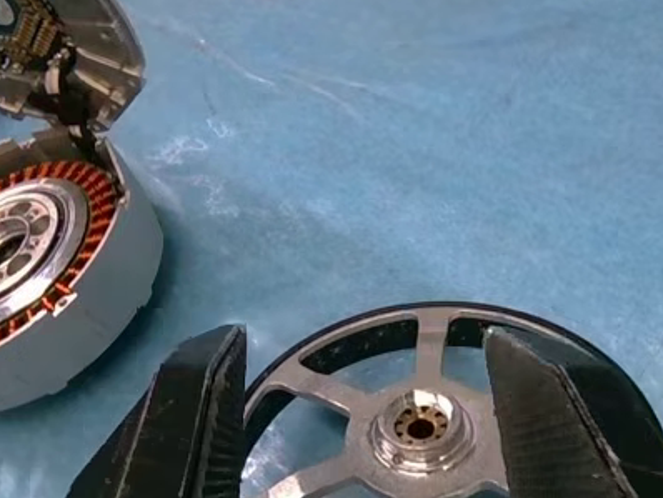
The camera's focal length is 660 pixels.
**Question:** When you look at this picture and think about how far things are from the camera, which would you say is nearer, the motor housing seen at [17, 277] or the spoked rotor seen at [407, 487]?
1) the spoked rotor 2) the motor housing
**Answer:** 1)

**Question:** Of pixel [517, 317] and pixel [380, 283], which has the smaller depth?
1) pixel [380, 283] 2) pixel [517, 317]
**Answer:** 2)

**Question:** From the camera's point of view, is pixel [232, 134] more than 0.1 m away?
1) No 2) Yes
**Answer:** 2)

